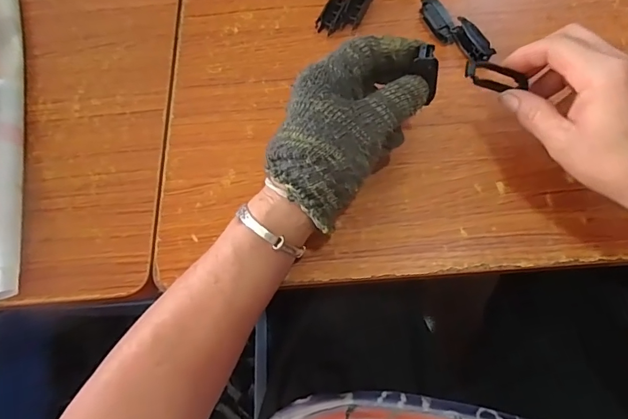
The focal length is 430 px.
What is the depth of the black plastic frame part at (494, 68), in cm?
32.0
